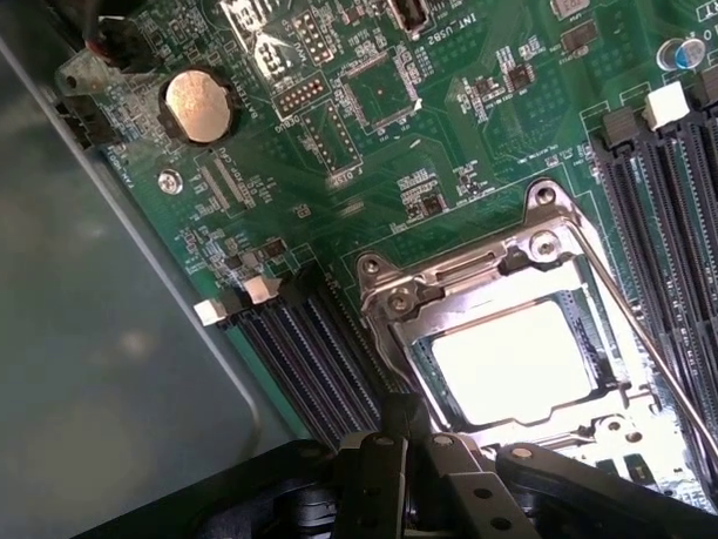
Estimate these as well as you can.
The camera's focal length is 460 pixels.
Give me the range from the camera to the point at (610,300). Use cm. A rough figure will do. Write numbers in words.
Fourteen centimetres
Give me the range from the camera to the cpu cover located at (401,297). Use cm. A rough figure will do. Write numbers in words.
Fourteen centimetres
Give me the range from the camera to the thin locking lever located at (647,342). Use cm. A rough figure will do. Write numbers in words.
Fourteen centimetres
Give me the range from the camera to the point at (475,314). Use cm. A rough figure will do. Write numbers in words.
Fourteen centimetres
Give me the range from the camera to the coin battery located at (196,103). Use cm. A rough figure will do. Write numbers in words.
Thirteen centimetres
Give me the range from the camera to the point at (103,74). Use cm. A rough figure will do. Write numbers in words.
Fourteen centimetres
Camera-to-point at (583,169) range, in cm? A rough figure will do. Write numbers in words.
Thirteen centimetres
